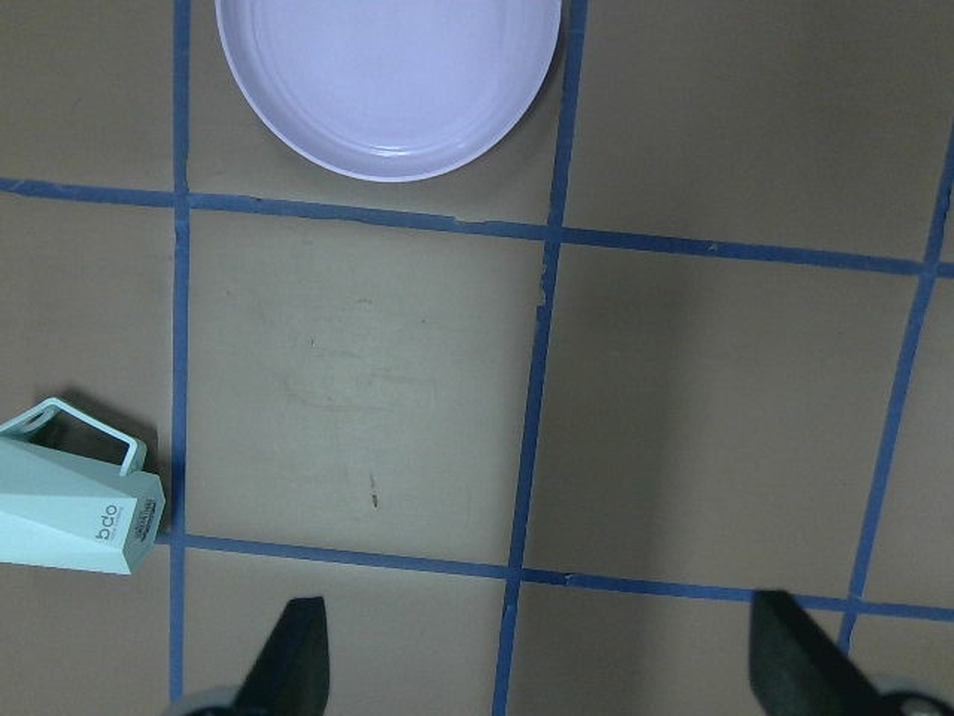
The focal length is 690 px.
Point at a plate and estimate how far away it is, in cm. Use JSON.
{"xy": [385, 90], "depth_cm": 42.4}
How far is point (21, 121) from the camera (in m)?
0.440
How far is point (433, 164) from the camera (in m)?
0.420
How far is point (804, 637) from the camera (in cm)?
12.3
